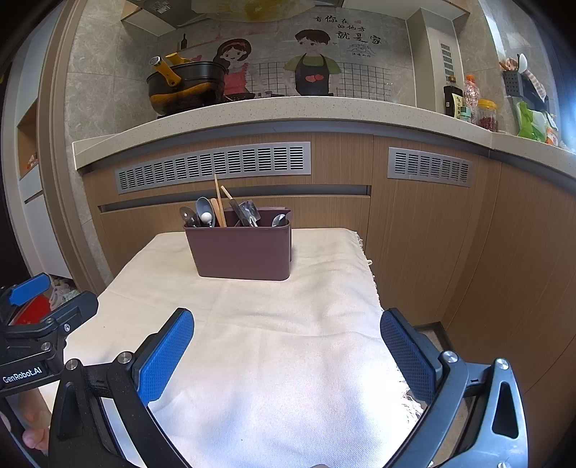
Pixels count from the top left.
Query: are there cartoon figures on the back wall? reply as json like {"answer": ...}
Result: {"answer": "yes"}
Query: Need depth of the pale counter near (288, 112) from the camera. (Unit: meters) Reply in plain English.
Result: The depth of the pale counter near (288, 112) is 0.419 m.
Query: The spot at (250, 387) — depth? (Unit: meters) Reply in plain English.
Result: From the viewpoint of this photo, the spot at (250, 387) is 0.209 m away.
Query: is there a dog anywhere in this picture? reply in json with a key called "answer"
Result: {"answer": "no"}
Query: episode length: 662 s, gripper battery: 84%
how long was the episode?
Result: the episode was 662 s long.
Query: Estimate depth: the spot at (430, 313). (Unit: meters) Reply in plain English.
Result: The estimated depth of the spot at (430, 313) from the camera is 0.705 m.
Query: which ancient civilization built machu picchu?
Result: the inca
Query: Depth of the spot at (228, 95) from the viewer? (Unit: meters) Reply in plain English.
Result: Measured from the camera, the spot at (228, 95) is 0.871 m away.
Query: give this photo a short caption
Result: utensil box on a cloth-covered table
